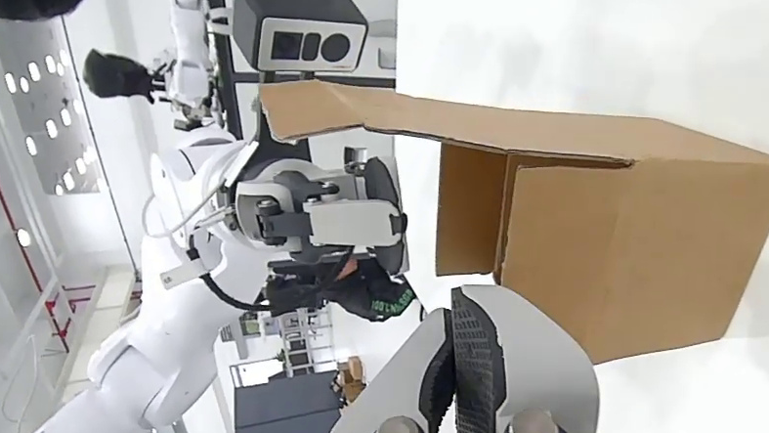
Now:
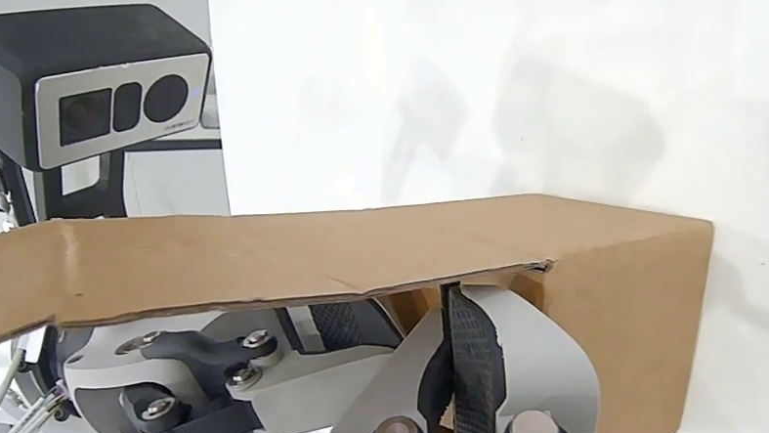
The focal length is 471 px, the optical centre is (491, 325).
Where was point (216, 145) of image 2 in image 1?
[383, 87]
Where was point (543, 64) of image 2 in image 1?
[657, 4]
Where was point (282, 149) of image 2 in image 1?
[438, 85]
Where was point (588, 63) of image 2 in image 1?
[693, 1]
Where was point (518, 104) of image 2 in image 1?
[632, 39]
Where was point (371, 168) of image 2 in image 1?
[508, 101]
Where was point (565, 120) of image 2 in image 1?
[668, 53]
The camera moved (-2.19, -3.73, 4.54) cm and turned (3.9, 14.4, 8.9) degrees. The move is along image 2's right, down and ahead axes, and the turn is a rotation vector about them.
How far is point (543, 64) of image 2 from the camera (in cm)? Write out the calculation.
In image 1: (657, 4)
Lens distortion: too large to triangulate
Depth ≈ 18.9 cm
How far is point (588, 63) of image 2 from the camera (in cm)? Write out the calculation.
In image 1: (693, 1)
Lens distortion: too large to triangulate
Depth ≈ 17.3 cm
